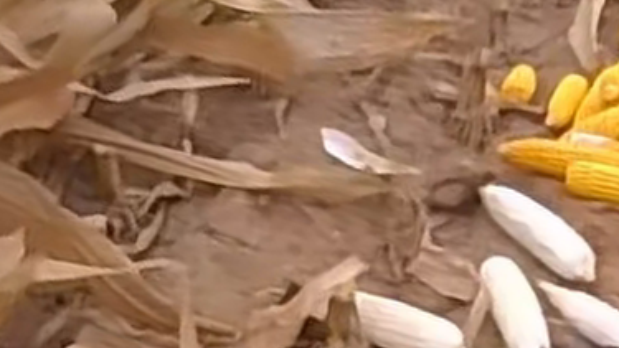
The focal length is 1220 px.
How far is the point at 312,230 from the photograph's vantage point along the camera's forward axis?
1588 mm

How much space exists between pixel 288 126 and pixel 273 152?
81 mm

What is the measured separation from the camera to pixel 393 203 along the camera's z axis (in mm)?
1642

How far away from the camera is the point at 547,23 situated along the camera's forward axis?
233.9cm

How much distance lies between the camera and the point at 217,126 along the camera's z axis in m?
1.927

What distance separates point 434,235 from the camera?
1672 mm

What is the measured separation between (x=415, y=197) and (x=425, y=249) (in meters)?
0.088

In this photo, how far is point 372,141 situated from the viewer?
1820mm

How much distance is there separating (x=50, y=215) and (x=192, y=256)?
206 millimetres

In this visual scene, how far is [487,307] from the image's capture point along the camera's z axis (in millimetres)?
1453

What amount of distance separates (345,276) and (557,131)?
0.649 meters

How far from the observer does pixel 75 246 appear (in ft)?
4.573

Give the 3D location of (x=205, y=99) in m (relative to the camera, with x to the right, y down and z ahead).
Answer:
(-0.165, -0.118, 1.920)

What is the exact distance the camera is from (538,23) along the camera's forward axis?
2.336 metres

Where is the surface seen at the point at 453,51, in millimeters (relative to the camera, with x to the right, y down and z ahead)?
(236, -202, 2029)

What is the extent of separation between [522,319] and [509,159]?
40.4cm

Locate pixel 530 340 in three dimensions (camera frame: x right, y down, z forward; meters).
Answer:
(0.247, 0.187, 1.388)
